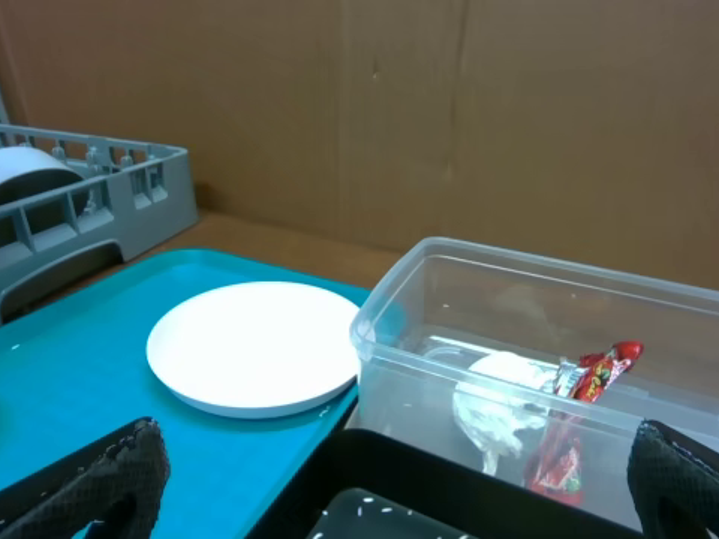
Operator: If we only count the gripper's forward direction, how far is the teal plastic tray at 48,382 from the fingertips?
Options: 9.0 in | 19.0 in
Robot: 9.0 in
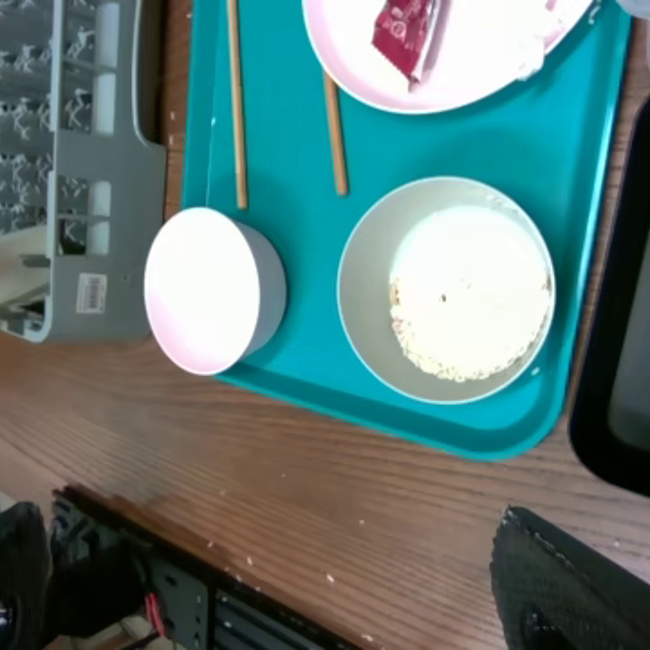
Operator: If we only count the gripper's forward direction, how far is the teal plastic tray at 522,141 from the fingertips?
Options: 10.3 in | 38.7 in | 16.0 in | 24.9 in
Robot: 10.3 in
